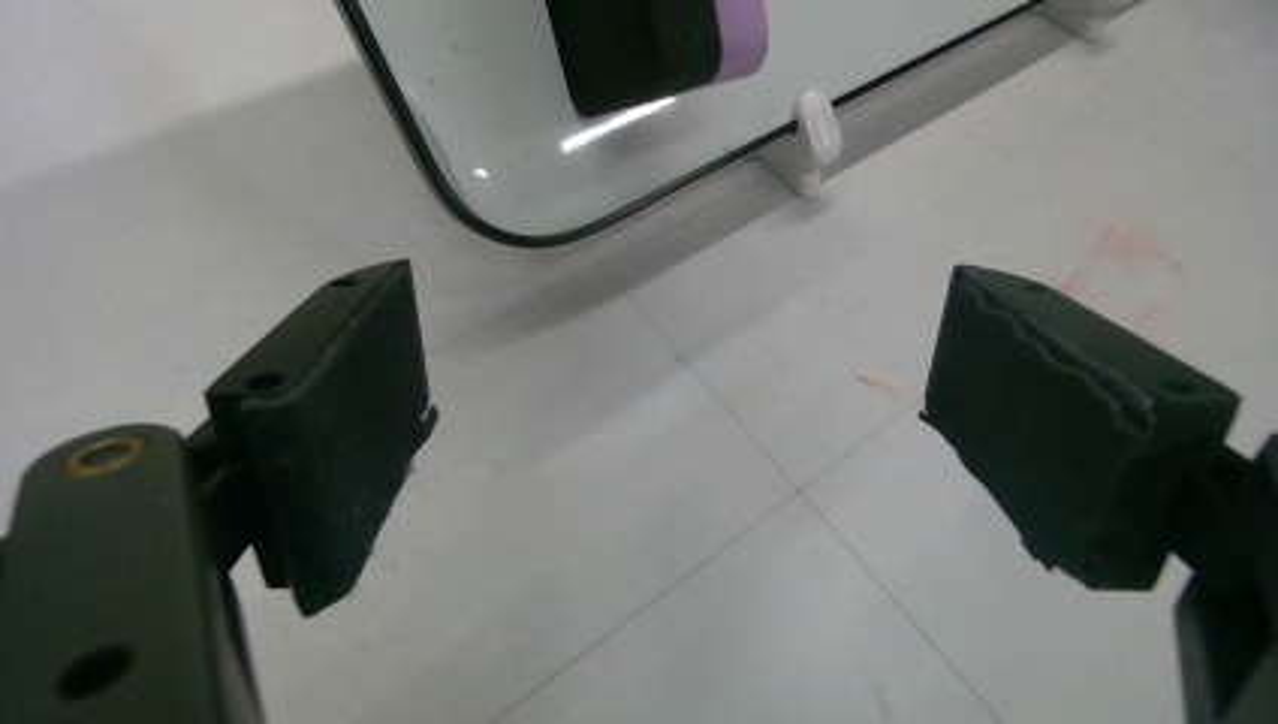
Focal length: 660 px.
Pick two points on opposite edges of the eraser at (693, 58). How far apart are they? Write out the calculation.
Real size ≈ 4.7 cm
Edge pixels: (562, 58), (764, 58)
Size in the image = 764 - 562 = 202 px
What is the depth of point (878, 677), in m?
0.15
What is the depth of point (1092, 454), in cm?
7.3
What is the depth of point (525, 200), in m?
0.17
